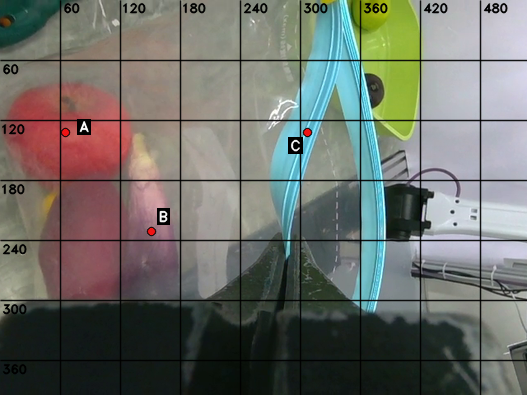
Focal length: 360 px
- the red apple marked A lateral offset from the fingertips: 18.6 cm to the left
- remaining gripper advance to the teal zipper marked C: 2.0 cm
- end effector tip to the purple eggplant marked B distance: 23.5 cm
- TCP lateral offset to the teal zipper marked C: 0.6 cm to the right
